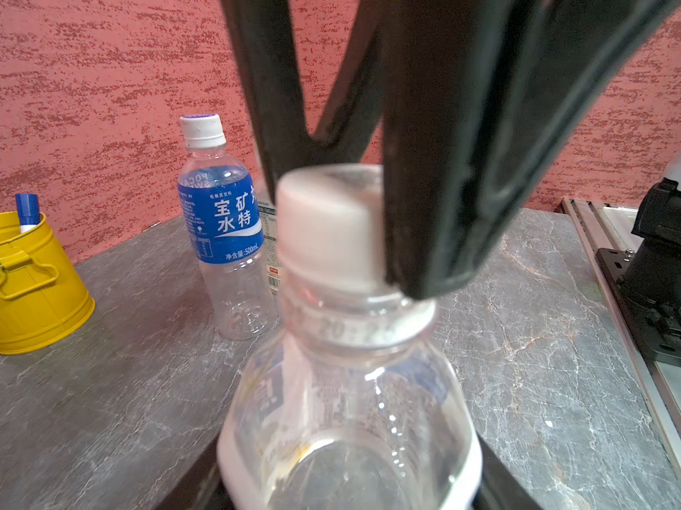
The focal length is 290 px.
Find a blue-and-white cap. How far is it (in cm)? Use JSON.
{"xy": [202, 130], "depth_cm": 22.6}
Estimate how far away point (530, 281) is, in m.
0.389
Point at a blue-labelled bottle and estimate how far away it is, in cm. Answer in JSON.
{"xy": [223, 220], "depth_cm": 24.5}
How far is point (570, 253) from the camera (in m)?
0.445
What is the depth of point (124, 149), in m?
0.507
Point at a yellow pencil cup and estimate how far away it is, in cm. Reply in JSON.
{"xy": [15, 283], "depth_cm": 27.7}
